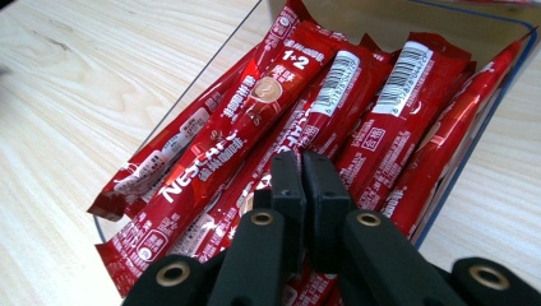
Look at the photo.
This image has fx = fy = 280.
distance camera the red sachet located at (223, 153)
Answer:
0.114 m
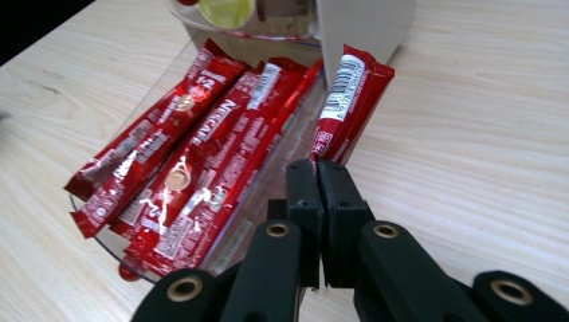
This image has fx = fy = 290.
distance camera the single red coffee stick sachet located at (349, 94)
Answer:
0.111 m
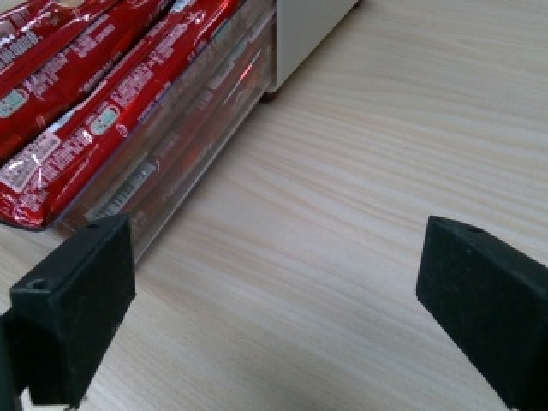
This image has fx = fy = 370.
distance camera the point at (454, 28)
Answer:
0.271 m
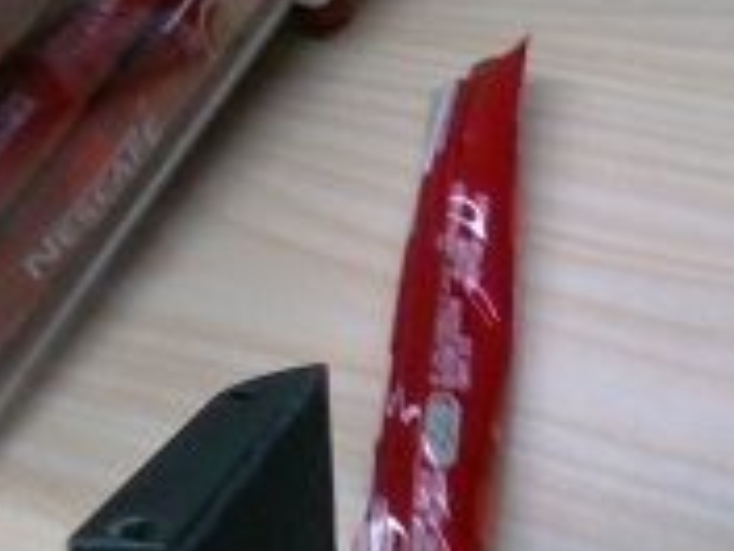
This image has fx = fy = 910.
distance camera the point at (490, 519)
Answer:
0.149 m
